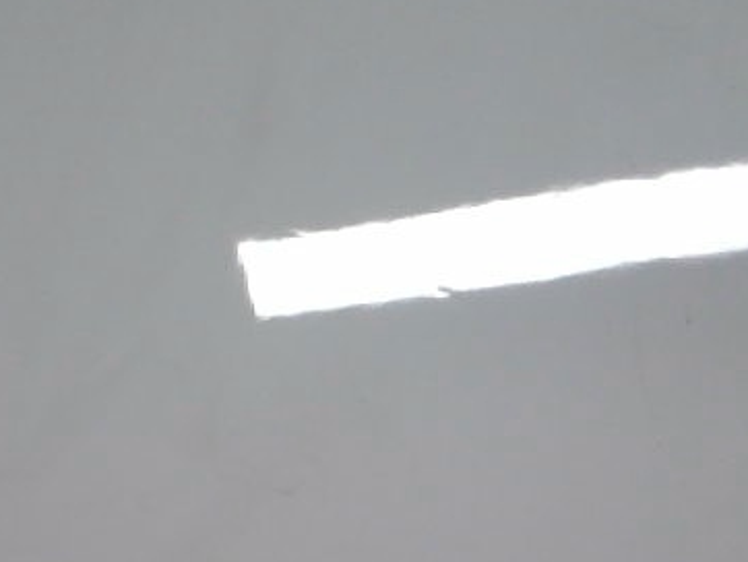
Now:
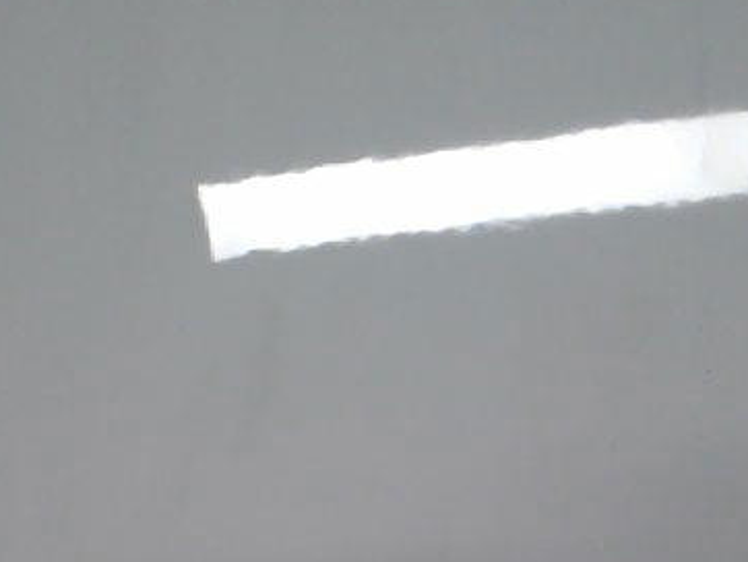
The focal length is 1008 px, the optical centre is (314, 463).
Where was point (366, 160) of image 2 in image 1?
out of view
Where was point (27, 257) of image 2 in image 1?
[19, 34]
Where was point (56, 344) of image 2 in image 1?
[46, 112]
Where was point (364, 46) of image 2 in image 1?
out of view
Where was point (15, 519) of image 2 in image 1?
out of view
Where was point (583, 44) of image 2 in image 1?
out of view
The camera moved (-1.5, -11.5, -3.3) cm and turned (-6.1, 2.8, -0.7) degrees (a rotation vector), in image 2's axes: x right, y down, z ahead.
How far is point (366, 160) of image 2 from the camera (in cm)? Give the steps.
Same point in image 1: out of view, so can't triangulate
Depth by eye ≈ 36.1 cm
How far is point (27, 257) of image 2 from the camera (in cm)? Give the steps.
Same point in image 1: (19, 34)
Lens distortion: small
With the camera's turn undone = (19, 34) rotated by (6.1, -2.8, 0.7) degrees = (-47, -112)
Shift in y = -112 - 257 = -369 px
Pixels from centre = -112 - 463 = -575 px
Depth = (focal length * move down - pixels from centre * move ahead) / shift = (1008 * (-11.5) - (-575) * (-3.3)) / (-369) = (-11592 - 1897.5) / (-369) = -13489.5 / (-369) = 36.6 cm
